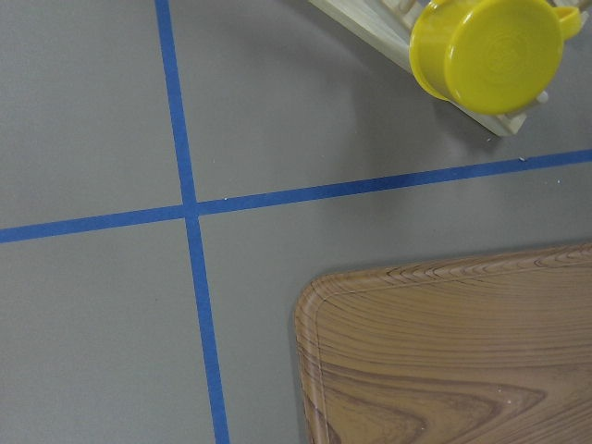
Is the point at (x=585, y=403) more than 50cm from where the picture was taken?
no
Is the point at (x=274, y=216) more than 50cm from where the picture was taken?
no
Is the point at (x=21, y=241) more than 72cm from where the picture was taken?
no
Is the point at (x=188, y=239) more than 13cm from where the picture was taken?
yes
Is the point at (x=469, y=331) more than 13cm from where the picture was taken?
yes
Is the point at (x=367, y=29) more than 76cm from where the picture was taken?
no
